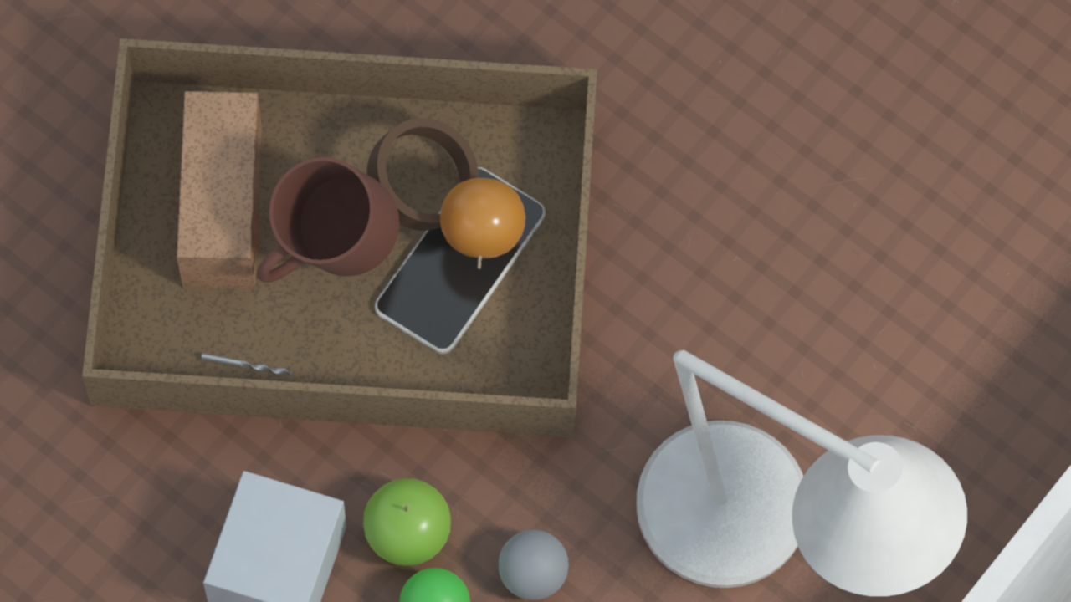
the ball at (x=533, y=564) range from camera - 298 centimetres
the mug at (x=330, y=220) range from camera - 309 centimetres
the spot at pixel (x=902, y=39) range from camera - 321 centimetres
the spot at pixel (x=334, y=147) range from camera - 316 centimetres
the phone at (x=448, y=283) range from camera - 311 centimetres
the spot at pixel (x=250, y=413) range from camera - 307 centimetres
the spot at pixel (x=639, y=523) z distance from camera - 304 centimetres
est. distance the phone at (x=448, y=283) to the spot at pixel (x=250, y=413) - 20 centimetres
